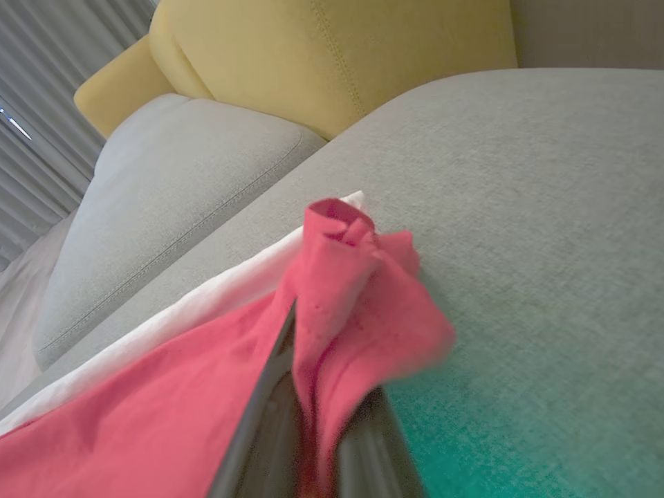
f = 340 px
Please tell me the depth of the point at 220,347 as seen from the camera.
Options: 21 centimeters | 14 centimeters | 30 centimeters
14 centimeters
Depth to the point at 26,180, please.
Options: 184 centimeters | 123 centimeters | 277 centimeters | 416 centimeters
277 centimeters
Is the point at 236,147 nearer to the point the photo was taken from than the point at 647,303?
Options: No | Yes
No
